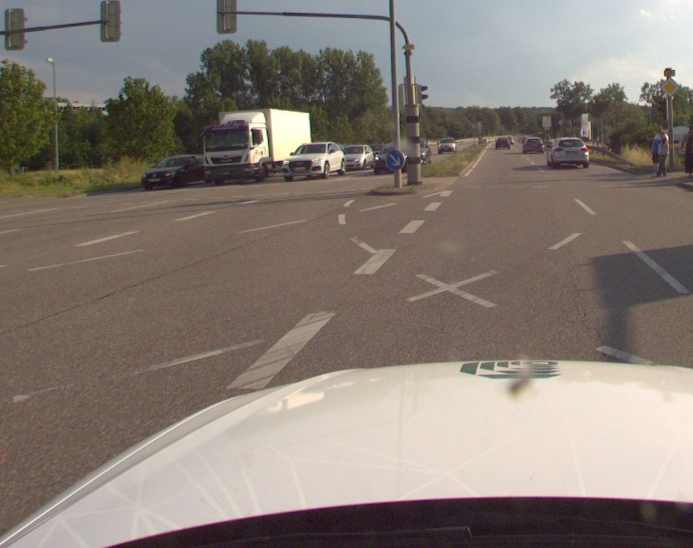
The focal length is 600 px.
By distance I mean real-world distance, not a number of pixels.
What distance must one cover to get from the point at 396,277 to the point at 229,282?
5.90 feet

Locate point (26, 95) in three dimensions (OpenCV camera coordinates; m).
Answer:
(-21.63, -12.63, 47.14)

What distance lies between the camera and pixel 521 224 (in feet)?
33.5

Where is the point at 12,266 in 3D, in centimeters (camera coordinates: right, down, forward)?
(-428, -24, 961)

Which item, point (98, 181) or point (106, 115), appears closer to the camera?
point (98, 181)

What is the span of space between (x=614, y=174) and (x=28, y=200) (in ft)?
74.0

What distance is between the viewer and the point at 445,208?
12.7 m

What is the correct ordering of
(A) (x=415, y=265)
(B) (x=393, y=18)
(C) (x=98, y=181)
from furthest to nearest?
(C) (x=98, y=181), (B) (x=393, y=18), (A) (x=415, y=265)

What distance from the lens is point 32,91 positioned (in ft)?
155

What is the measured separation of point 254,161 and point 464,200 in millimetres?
16106

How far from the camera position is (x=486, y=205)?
13.0 m

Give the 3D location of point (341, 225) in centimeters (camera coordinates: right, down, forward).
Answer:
(-3, -85, 1111)

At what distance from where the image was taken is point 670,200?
482 inches

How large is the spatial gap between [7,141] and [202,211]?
118 ft

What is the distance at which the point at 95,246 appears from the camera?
11050 millimetres

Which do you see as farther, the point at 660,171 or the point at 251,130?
the point at 251,130

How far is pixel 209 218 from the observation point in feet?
46.2

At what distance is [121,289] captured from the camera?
722 centimetres

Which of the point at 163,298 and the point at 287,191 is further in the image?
the point at 287,191

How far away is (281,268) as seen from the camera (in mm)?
7660

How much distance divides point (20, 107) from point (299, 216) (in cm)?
4072

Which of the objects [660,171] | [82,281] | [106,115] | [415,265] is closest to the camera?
[415,265]

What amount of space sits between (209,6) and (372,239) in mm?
12903
